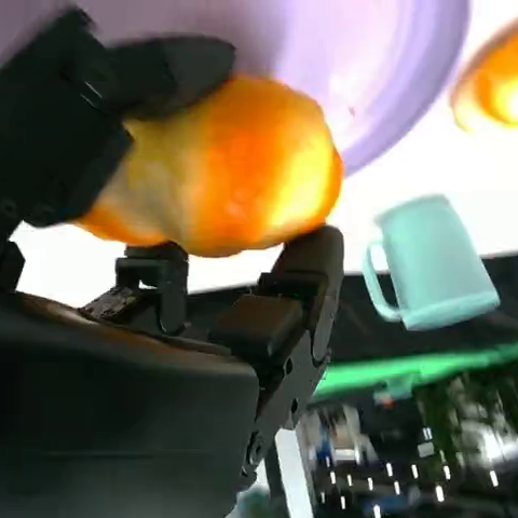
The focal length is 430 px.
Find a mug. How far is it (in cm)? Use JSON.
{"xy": [427, 264], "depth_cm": 34.0}
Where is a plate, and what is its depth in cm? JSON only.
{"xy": [373, 55], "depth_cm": 18.8}
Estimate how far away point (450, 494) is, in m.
3.86
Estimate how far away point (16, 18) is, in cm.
14.1
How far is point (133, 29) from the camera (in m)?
0.16
